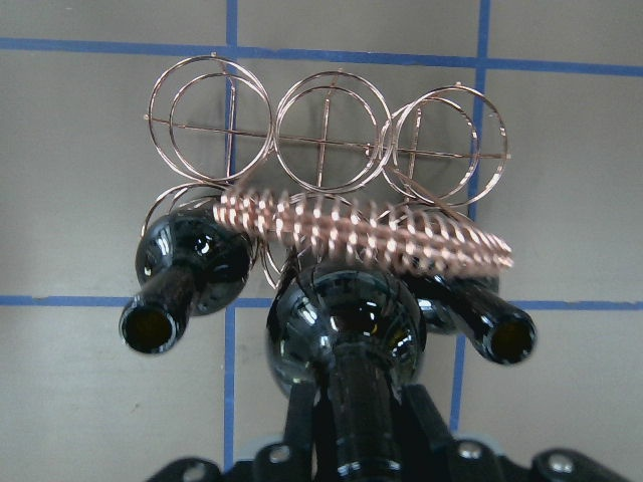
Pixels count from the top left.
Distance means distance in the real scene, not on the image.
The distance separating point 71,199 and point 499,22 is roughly 17.2 inches.
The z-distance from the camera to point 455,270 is 6.1 inches.
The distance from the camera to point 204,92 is 17.0 inches.
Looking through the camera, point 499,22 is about 17.3 inches away.
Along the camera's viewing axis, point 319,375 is 6.2 inches out.
